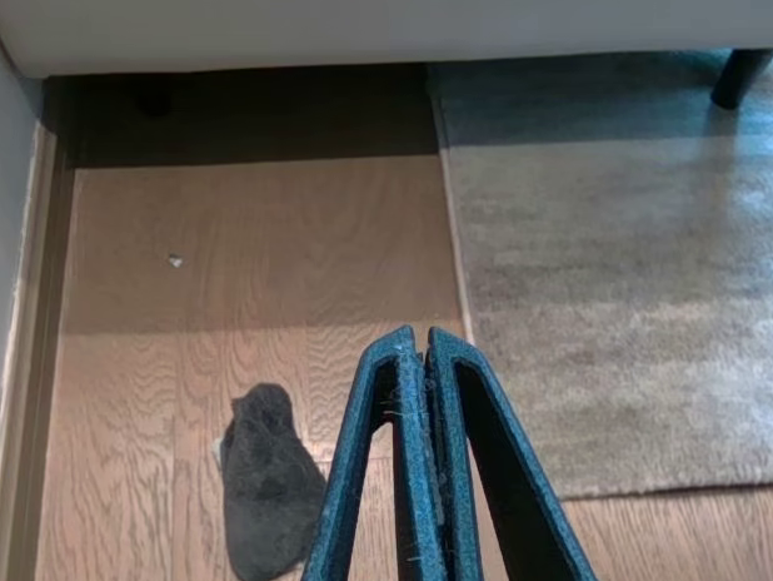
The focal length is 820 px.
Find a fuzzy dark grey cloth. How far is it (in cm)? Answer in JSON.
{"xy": [275, 486], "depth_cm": 67.2}
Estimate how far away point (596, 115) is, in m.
0.902
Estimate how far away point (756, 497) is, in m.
0.731
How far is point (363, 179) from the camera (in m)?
0.872
